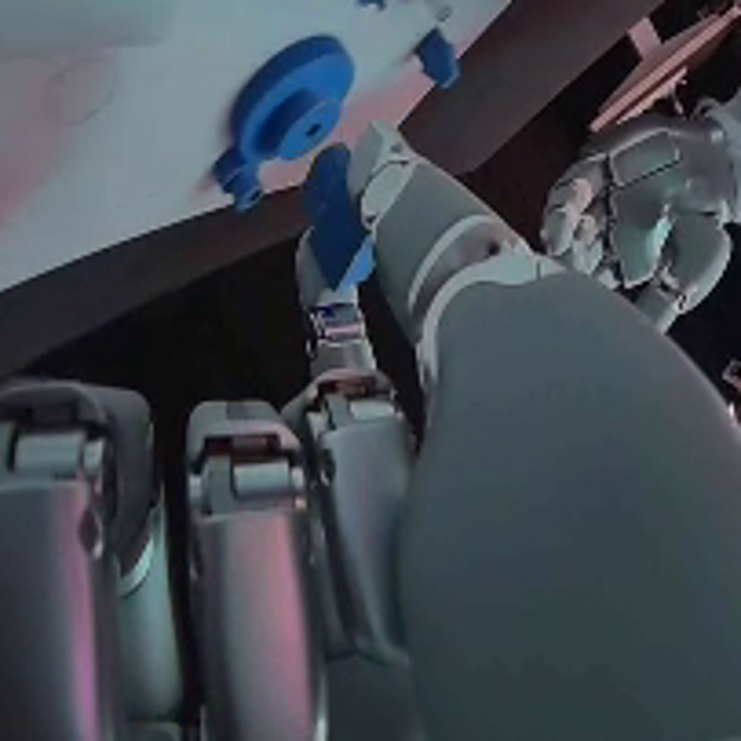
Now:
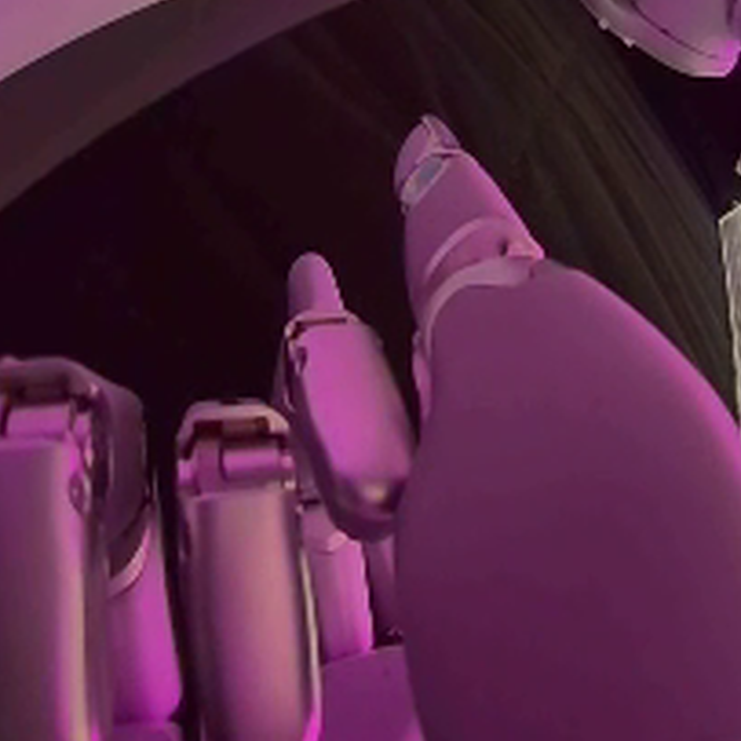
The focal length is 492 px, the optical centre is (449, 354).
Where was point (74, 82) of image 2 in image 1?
[88, 282]
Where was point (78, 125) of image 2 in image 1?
[86, 317]
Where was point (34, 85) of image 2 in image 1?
[42, 286]
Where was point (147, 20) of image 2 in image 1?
[177, 227]
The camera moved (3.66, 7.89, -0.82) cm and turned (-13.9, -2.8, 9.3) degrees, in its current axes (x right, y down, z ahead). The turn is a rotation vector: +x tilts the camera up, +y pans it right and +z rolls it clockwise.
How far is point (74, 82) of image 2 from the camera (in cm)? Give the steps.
In image 1: (88, 282)
Lens distortion: too large to triangulate
Estimated depth ≈ 23.1 cm
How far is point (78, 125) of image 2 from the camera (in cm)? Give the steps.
In image 1: (86, 317)
Lens distortion: too large to triangulate
Estimated depth ≈ 26.1 cm
